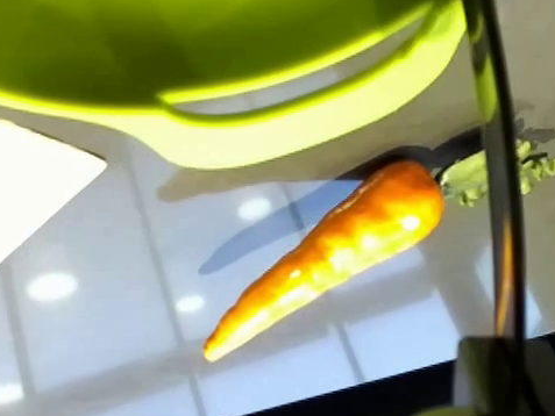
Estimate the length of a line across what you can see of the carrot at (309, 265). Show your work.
Actual size ≈ 12.7 cm
Endpoints: (215, 328), (434, 182)
Size in the image = √((434 - 215)² + (328 - 182)²) = 263 px
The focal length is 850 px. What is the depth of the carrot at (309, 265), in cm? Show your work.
Depth = focal length × actual size / size in the image = 850 × 12.7 / 263 = 41.0 cm
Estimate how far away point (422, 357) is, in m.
0.67
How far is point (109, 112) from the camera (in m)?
0.20
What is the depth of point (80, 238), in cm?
39.2
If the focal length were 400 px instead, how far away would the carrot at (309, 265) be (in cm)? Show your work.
Depth = focal length × actual size / size in the image = 400 × 12.7 / 263 = 19.3 cm
